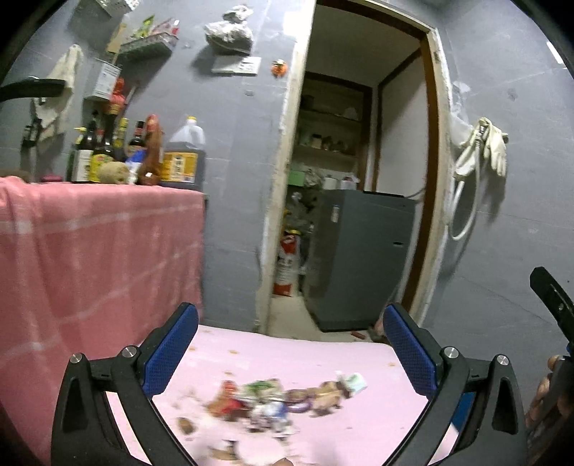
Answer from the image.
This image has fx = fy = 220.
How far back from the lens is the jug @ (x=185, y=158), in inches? 22.7 inches
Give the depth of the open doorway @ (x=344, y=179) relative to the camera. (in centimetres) 199.6 centimetres
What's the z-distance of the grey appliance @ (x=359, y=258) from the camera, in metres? 1.164 metres
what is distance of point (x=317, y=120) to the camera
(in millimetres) 1865 millimetres
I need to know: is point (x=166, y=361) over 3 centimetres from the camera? yes
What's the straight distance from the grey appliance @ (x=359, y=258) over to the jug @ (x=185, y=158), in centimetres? 97.6 centimetres
